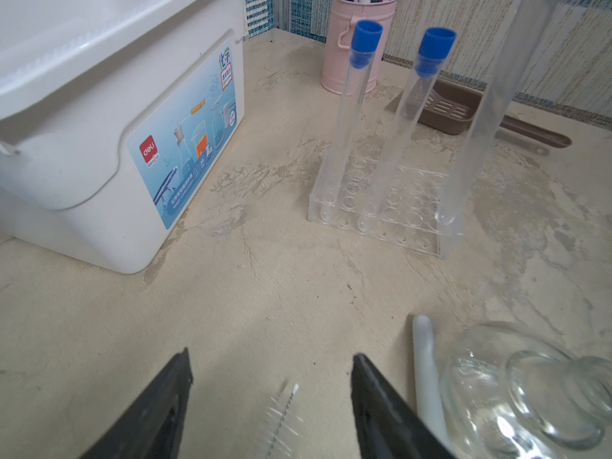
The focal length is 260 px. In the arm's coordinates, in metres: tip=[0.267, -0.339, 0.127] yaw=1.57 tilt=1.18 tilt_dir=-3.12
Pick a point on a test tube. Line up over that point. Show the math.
Test tube: pixel (438, 37)
Where the gripper would land: (277, 412)
Gap right in the picture ≈ 0.093 m
Gap up in the picture ≈ 0.131 m
Picture right, in the arm's axes = (cos(yaw), sin(yaw)) = (cos(1.57), sin(1.57)) = (0.001, 1.000)
Picture up, in the arm's axes = (-sin(yaw), cos(yaw)) = (-1.000, 0.001)
Move = gap right × picture right + gap up × picture up = 0.093 × (0.001, 1.000) + 0.131 × (-1.000, 0.001) = (-0.131, 0.093) m
Target = tip + move = (0.267, -0.339) + (-0.131, 0.093) = (0.136, -0.246) m
Length of the move = √((-0.131)² + 0.093²) = 0.161 m
Lined up to begin with (within 0.02 m)? 0.161 ≥ 0.02, so no
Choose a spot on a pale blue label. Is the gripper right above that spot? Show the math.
Pale blue label: pixel (176, 144)
Where the gripper would land: (277, 412)
Gap right in the picture ≈ -0.084 m
Gap up in the picture ≈ 0.178 m
Picture right, in the arm's axes = (cos(yaw), sin(yaw)) = (cos(1.57), sin(1.57)) = (0.001, 1.000)
Picture up, in the arm's axes = (-sin(yaw), cos(yaw)) = (-1.000, 0.001)
Move = gap right × picture right + gap up × picture up = -0.084 × (0.001, 1.000) + 0.178 × (-1.000, 0.001) = (-0.178, -0.084) m
Target = tip + move = (0.267, -0.339) + (-0.178, -0.084) = (0.089, -0.423) m
Length of the move = √((-0.178)² + (-0.084)²) = 0.197 m
Lined up (within 0.02 m)? 0.197 ≥ 0.02, so no
